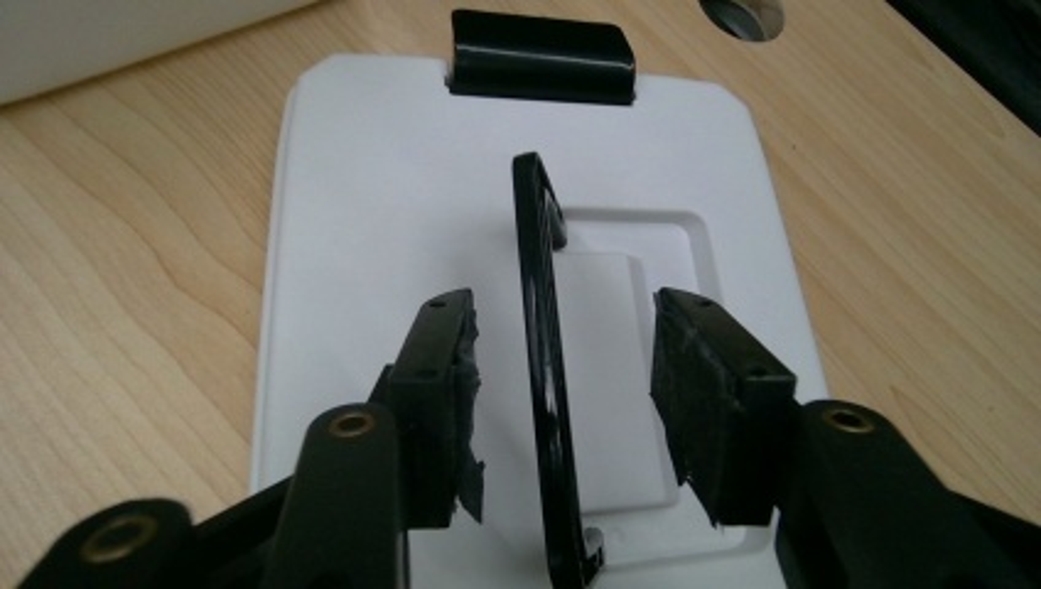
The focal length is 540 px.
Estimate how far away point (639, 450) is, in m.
0.16
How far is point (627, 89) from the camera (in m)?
0.20
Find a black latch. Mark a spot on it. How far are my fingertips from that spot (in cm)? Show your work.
Where the fingertips would meet: pixel (561, 325), depth ~ 11.2 cm
Black latch: pixel (541, 57), depth ~ 18.9 cm
Ahead = object depth - fingertip depth = 18.9 - 11.2 = 7.7 cm
Right of the fingertips ~ -0.1 cm
Down from the fingertips ~ -9.1 cm
Distance = sqrt(ahead**2 + right**2 + down**2) = sqrt(7.7**2 + (-0.1)**2 + (-9.1)**2) = 11.9 cm
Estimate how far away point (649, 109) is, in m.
0.20
